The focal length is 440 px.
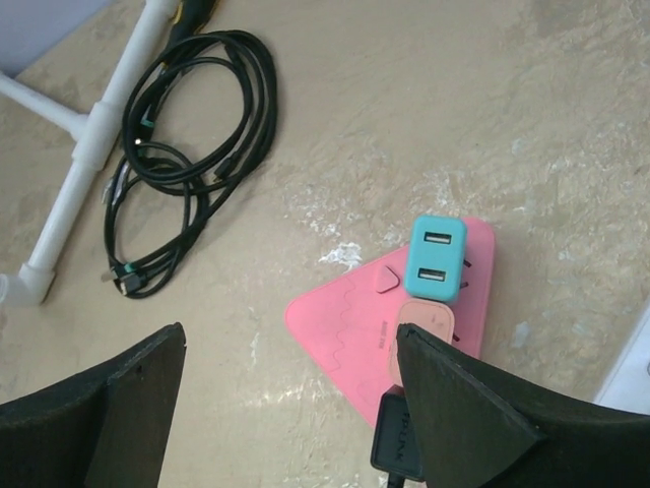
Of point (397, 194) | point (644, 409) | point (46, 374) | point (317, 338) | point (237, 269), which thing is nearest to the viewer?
point (644, 409)

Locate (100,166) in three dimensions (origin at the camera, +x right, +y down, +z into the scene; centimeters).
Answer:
(-24.5, -8.5, 46.5)

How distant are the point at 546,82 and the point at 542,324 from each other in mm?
150

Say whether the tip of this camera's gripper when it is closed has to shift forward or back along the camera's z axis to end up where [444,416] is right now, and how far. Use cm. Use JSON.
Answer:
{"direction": "back", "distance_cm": 4.6}

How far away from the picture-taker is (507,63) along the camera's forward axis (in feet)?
0.98

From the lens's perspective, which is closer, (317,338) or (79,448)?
(79,448)

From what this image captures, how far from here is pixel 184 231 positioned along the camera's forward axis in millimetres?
381

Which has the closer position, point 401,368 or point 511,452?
point 511,452

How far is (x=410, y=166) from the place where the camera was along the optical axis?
12.39 inches

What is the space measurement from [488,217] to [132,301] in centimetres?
32.4

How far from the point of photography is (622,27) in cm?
27.3

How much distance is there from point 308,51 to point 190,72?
138 millimetres

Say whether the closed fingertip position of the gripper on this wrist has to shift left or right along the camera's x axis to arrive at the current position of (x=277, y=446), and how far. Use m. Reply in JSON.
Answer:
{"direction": "left", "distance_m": 0.023}

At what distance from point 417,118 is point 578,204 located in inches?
4.68

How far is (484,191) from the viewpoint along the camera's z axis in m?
0.29

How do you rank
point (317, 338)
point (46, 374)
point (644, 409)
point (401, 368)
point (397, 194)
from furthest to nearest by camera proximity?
point (46, 374) > point (397, 194) > point (317, 338) > point (644, 409) > point (401, 368)

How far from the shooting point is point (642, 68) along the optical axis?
0.26 metres

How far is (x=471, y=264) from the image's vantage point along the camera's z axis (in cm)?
25.2

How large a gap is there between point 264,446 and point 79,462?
0.892ft

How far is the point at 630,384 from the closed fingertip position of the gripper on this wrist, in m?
0.17

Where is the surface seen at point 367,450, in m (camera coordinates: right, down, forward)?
(0.027, 0.135, 0.287)

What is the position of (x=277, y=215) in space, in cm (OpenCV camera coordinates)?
(-3.9, -2.3, 35.8)

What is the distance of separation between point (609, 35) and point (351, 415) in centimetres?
28.5

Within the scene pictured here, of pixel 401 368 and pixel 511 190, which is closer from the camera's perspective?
pixel 401 368

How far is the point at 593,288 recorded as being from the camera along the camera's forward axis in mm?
251

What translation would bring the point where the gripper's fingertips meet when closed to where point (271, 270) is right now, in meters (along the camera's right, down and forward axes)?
(-0.031, -0.007, 0.201)

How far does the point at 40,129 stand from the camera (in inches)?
22.04
